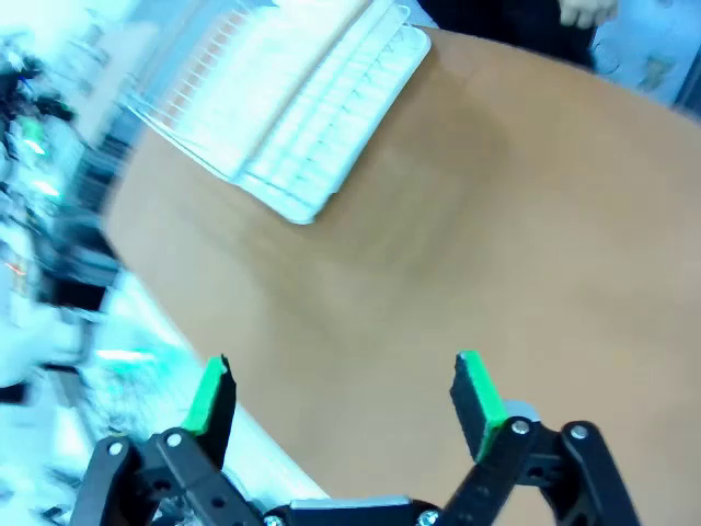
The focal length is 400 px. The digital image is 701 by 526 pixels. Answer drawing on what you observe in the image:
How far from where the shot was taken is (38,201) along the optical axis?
1615mm

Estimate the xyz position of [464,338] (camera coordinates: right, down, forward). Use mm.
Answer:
(116, 69, 391)

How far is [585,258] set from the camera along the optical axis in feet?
1.107

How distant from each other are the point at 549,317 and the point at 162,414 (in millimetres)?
733

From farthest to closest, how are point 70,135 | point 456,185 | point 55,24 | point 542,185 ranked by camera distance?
1. point 55,24
2. point 70,135
3. point 456,185
4. point 542,185

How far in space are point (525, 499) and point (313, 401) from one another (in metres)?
0.275

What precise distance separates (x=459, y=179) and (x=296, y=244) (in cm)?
23.6

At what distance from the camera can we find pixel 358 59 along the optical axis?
465 millimetres

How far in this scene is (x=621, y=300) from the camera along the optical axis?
310 mm

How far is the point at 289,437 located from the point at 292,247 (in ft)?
0.844

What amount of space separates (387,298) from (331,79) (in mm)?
285

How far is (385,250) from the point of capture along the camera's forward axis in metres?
0.461

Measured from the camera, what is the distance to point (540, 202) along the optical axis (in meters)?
0.372

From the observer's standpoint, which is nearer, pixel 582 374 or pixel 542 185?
pixel 582 374

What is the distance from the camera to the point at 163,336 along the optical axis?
2.474 feet

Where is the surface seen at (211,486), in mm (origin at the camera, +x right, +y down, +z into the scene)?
(-32, 49, 78)

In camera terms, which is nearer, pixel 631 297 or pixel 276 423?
pixel 631 297

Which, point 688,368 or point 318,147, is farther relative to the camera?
point 318,147

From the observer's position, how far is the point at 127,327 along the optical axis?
793mm

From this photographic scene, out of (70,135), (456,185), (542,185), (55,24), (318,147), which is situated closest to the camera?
(542,185)

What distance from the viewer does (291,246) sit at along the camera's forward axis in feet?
1.779

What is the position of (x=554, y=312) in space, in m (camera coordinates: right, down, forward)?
(0.195, 0.040, 0.345)

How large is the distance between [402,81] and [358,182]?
143 millimetres
